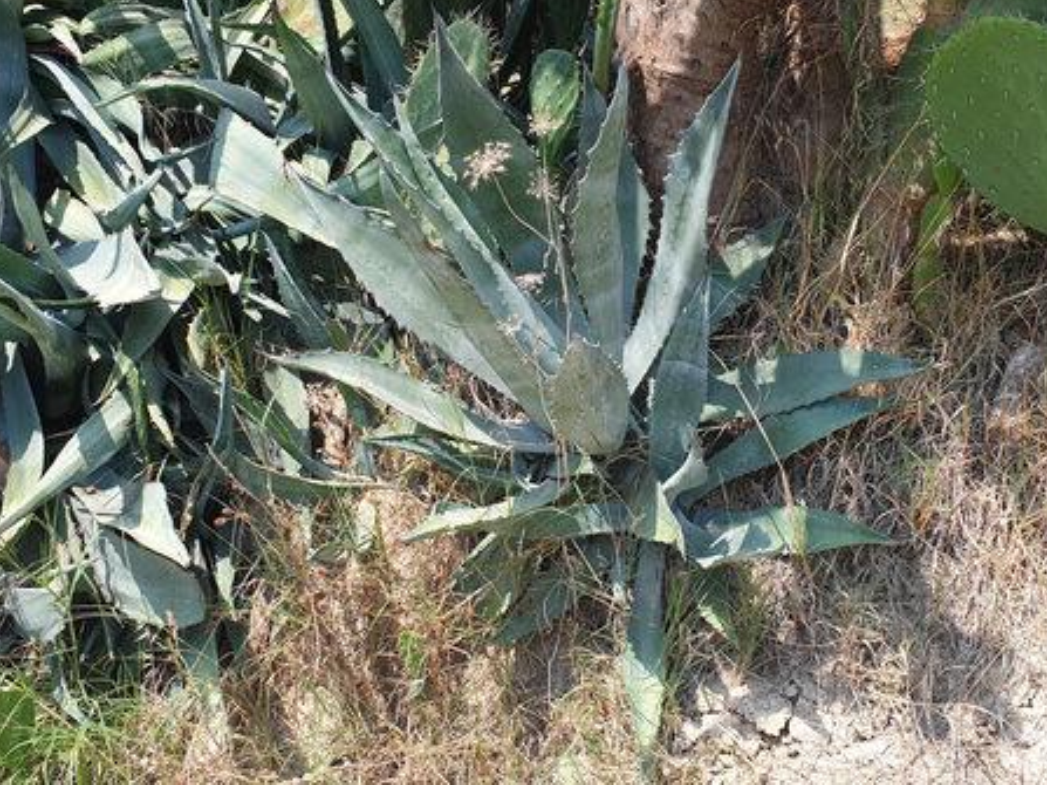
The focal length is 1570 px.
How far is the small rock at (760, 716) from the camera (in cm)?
228.7
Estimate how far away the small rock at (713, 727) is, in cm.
228.7
